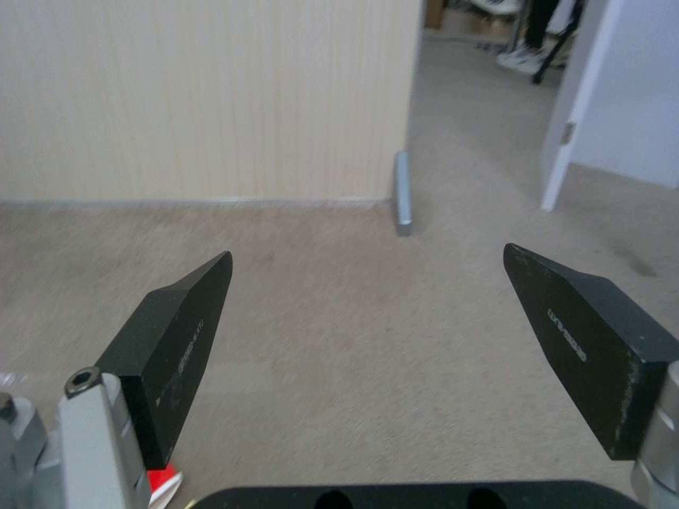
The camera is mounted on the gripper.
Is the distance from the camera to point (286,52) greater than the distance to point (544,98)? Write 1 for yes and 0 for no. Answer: 0
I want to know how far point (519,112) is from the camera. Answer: 161.9cm
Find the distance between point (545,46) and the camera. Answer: 204.5cm
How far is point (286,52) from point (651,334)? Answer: 80.8cm
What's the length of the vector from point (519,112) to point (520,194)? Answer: 72.7cm
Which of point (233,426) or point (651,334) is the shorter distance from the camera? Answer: Point (651,334)
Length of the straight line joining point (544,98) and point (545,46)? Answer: 40.0cm
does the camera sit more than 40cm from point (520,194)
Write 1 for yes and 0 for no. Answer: 1
